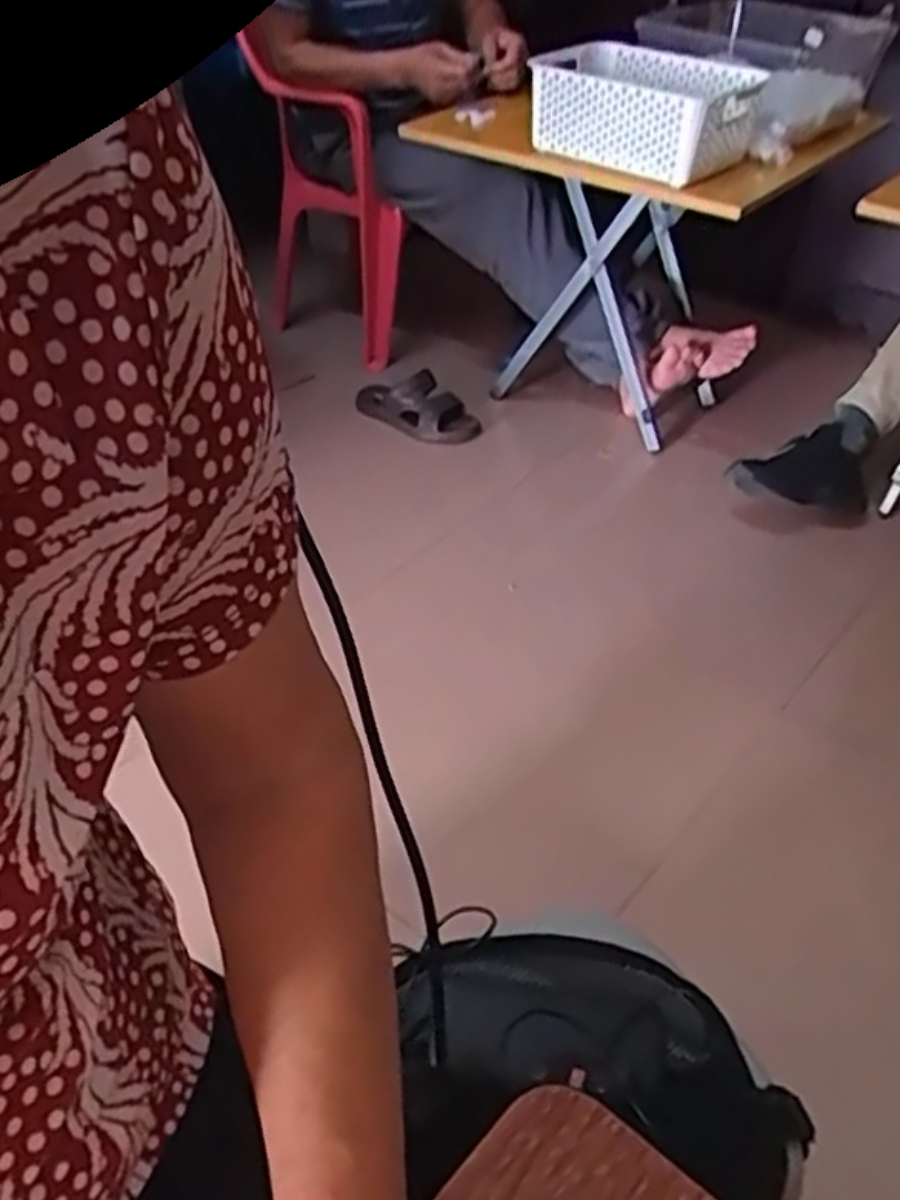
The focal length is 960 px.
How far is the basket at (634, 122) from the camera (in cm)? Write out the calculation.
Edge pixels: (531, 91), (753, 133)
Physical size ~ 32.6 cm
Size in the image = sqrt((753 - 531)**2 + (133 - 91)**2) = 226 px
Distance = focal length * physical size / size in the image = 960 * 32.6 / 226 = 138.5 cm
